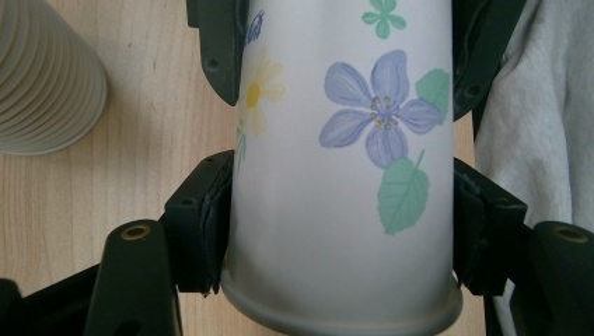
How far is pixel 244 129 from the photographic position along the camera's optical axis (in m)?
0.065

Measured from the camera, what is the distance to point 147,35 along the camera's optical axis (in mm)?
176

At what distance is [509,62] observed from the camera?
0.212m

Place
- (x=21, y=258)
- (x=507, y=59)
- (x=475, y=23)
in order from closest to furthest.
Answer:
(x=475, y=23), (x=21, y=258), (x=507, y=59)

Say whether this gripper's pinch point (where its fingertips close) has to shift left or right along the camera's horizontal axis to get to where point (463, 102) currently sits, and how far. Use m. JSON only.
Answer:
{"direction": "right", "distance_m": 0.033}

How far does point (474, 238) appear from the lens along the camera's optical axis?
0.062m

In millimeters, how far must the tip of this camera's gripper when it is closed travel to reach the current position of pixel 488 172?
155

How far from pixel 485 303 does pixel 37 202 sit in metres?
0.298

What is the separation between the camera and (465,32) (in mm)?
72

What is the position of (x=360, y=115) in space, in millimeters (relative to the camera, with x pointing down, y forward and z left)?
(-9, 54, -12)

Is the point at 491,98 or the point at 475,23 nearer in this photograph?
the point at 475,23

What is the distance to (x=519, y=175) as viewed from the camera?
0.646ft

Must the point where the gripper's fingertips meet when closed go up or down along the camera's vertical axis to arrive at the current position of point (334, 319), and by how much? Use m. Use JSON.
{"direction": "down", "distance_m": 0.020}

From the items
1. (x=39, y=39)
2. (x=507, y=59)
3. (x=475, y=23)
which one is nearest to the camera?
(x=475, y=23)

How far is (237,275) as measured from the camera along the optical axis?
0.063 metres

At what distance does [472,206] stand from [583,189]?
0.204 meters

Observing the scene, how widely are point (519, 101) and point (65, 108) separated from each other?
25.6cm

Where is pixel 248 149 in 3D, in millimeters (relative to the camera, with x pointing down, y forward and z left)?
(-4, 63, 10)

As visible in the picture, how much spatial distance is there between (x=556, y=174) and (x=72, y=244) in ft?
0.918

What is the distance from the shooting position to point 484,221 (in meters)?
0.061

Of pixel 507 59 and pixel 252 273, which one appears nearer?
pixel 252 273

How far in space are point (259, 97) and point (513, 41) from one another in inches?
9.82

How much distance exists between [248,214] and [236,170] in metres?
0.012

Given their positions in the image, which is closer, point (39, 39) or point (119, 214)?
point (39, 39)

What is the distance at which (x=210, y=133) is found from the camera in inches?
6.93

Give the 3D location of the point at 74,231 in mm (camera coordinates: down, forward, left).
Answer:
(34, 158, 115)

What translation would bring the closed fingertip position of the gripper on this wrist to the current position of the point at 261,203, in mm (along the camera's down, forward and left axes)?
(0, -53, 17)
